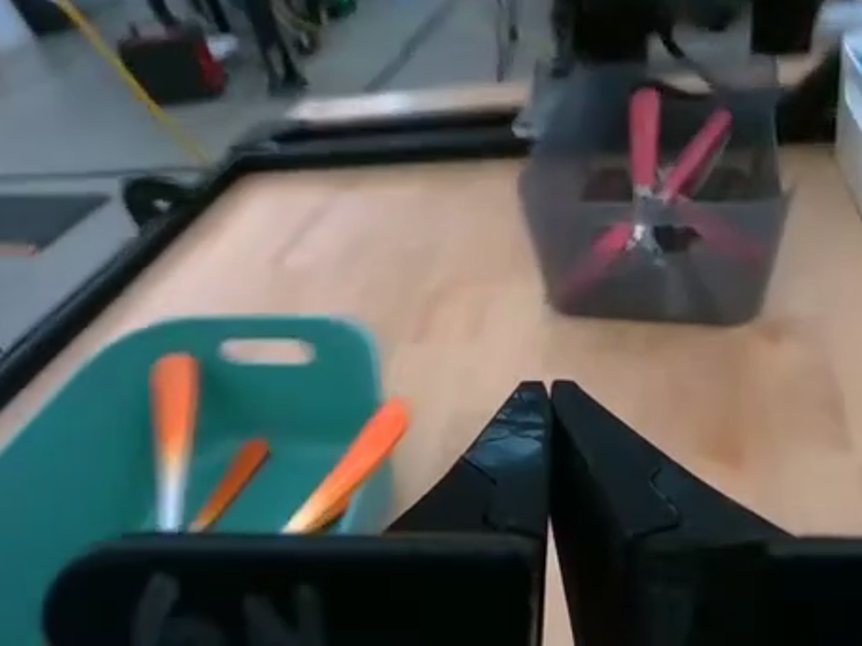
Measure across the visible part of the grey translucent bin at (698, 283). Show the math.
Actual span ≈ 13.2 cm
Edge pixels: (519, 185), (788, 203)
Span in the image = √((788 − 519)² + (203 − 185)²) = 270 px
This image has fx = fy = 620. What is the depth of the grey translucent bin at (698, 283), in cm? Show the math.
Distance from the camera = focal length × actual span / span in the image = 620 × 13.2 / 270 = 30.3 cm
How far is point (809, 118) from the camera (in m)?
0.466
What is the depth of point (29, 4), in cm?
461.1
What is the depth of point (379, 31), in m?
3.913
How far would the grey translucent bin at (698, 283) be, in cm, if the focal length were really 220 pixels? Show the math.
Distance from the camera = focal length × actual span / span in the image = 220 × 13.2 / 270 = 10.8 cm
